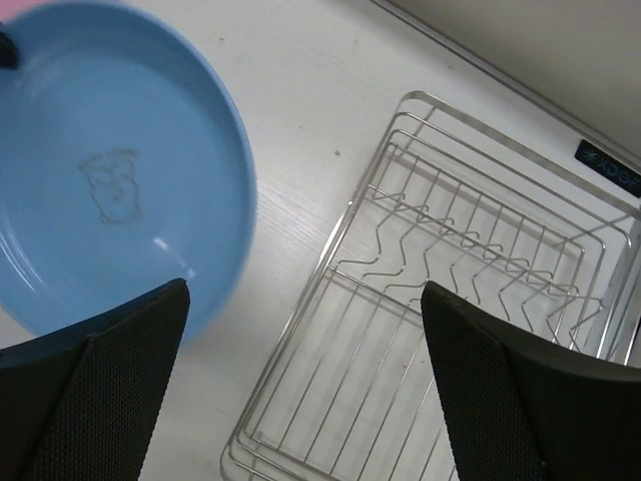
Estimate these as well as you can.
Can you tell me which is farther away, the blue plate located at (111, 171) or the bare rack located at (429, 220)?
bare rack
For this image, is the camera closer to the point at (142, 362) or not, when compared with the point at (295, 249)? (Y/N)
Y
From the camera's viewpoint, is the point at (131, 425) closer in than the point at (207, 93)? (Y/N)
Y
So how far is the bare rack located at (429, 220) from the blue plate located at (111, 171)? I need it in inches. Number only.
14.2
Which is farther out, the point at (128, 177) or the point at (616, 121)?
point at (616, 121)
